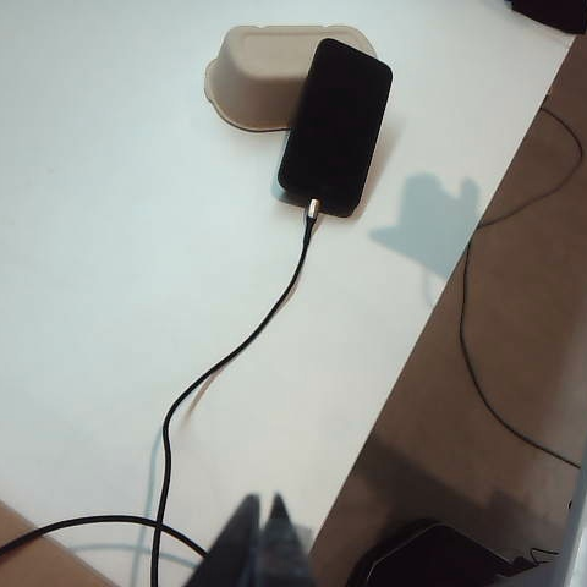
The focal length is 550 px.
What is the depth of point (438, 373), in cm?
129.8
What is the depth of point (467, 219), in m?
0.555
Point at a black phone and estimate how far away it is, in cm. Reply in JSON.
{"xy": [339, 115], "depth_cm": 52.6}
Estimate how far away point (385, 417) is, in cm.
121.7
